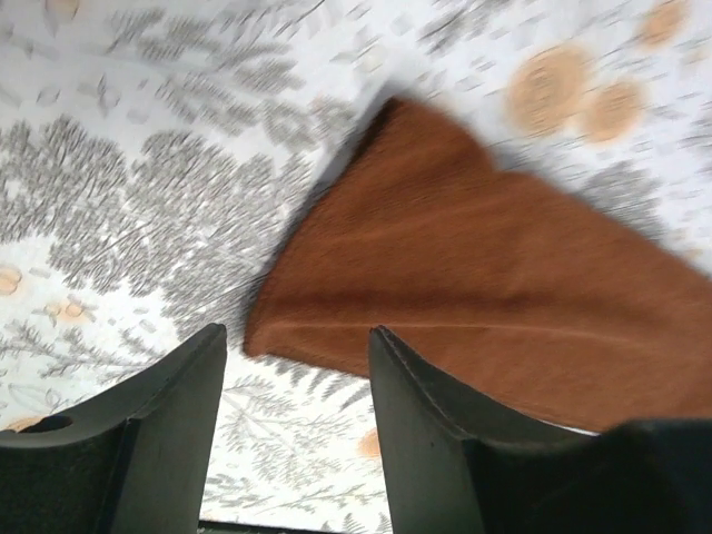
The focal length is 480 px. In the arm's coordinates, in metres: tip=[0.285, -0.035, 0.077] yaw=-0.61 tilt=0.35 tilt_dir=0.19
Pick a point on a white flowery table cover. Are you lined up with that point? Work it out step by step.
White flowery table cover: pixel (85, 145)
Spot straight below the gripper: (255, 218)
Gap right in the image ≈ -0.061 m
Gap up in the image ≈ 0.039 m
Image right, in the arm's axes = (cos(yaw), sin(yaw)) = (cos(-0.61), sin(-0.61)) = (0.820, -0.573)
Image up, in the arm's axes = (-sin(yaw), cos(yaw)) = (0.573, 0.820)
Move = gap right · image right + gap up · image up = -0.061 · (0.820, -0.573) + 0.039 · (0.573, 0.820) = (-0.028, 0.067) m
New position = tip + move = (0.285, -0.035) + (-0.028, 0.067) = (0.257, 0.032) m
Distance to move = √((-0.028)² + 0.067²) = 0.073 m
Lined up (within 0.02 m)? 0.073 ≥ 0.02, so no
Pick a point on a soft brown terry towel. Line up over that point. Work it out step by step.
Soft brown terry towel: pixel (442, 249)
Spot straight below the gripper: (255, 218)
Gap right in the image ≈ 0.093 m
Gap up in the image ≈ -0.029 m
Image right, in the arm's axes = (cos(yaw), sin(yaw)) = (cos(-0.61), sin(-0.61)) = (0.820, -0.573)
Image up, in the arm's axes = (-sin(yaw), cos(yaw)) = (0.573, 0.820)
Move = gap right · image right + gap up · image up = 0.093 · (0.820, -0.573) + (-0.029) · (0.573, 0.820) = (0.060, -0.077) m
New position = tip + move = (0.285, -0.035) + (0.060, -0.077) = (0.345, -0.112) m
Distance to move = √(0.060² + (-0.077)²) = 0.098 m
Lined up already (within 0.02 m)? 0.098 ≥ 0.02, so no
